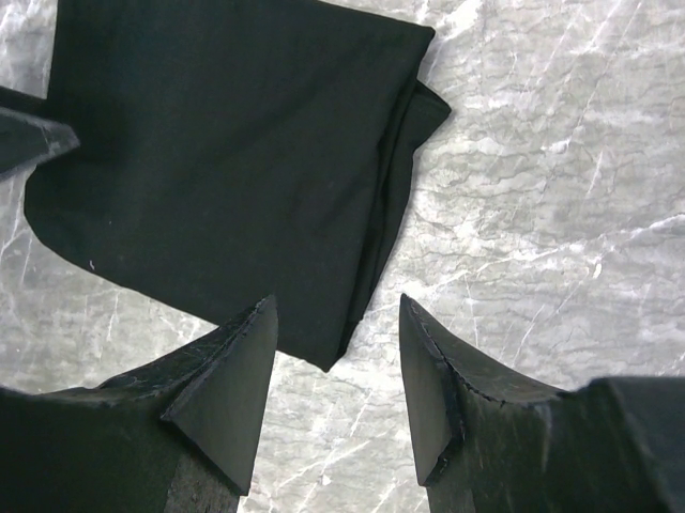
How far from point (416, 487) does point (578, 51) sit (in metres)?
0.327

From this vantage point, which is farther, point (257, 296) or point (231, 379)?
point (257, 296)

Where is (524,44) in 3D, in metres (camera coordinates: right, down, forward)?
(0.109, -0.132, 0.262)

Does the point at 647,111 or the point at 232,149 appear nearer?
the point at 647,111

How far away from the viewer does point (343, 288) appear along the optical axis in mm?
297

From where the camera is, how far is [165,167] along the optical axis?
313 millimetres

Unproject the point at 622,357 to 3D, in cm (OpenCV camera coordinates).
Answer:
(17.9, 6.8, 27.5)

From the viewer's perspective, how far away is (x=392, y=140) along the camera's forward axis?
10.77 inches

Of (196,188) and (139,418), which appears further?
(196,188)

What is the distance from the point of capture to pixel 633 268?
0.266m

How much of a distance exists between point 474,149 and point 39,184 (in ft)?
1.085

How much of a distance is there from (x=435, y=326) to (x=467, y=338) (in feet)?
0.658

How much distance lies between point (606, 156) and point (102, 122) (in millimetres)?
359

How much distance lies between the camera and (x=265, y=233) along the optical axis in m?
0.307

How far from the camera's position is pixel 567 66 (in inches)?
10.15

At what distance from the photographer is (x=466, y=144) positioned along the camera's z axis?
27.9 centimetres

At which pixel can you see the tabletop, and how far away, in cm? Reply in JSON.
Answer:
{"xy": [558, 192], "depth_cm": 27.0}

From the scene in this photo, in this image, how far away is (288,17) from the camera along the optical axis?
281mm
